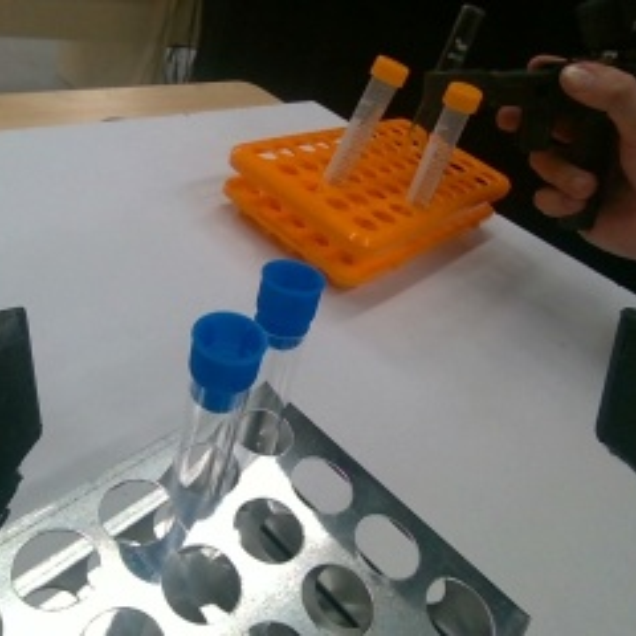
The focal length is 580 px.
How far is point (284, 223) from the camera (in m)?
0.384
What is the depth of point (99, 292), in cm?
31.4
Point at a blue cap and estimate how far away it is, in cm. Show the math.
Location: (226, 337)
Edges: (222, 412), (231, 315)
Size in the image = √((231 - 222)² + (412 - 315)²) = 97 px
Physical size ≈ 2.3 cm
Distance from the camera = focal length · physical size / size in the image = 580 · 2.3 / 97 = 13.8 cm
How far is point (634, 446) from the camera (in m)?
0.087
